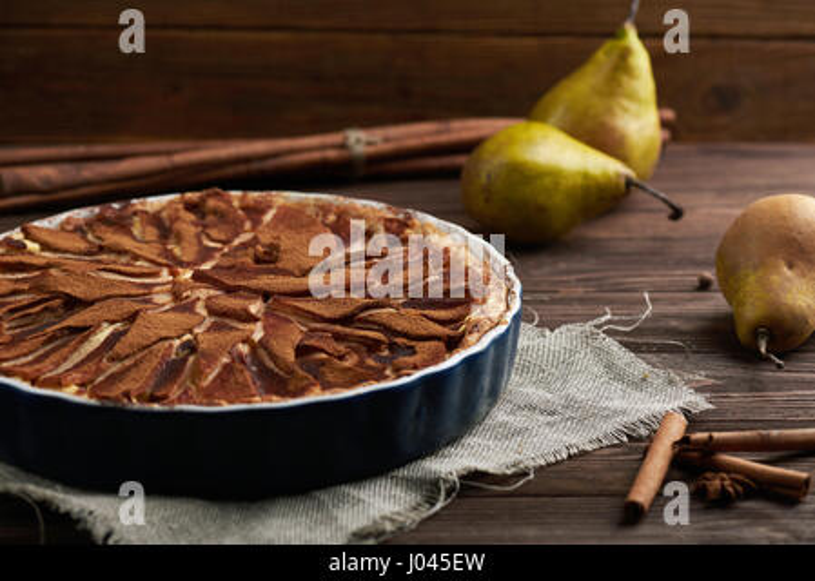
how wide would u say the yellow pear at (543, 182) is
6.9 cm, roughly.

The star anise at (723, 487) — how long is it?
Best guess, 2.8 cm.

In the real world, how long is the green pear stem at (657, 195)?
Around 4.1 cm long.

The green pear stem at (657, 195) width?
Somewhere near 0.5 cm.

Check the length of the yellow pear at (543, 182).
Looks like 13.2 cm.

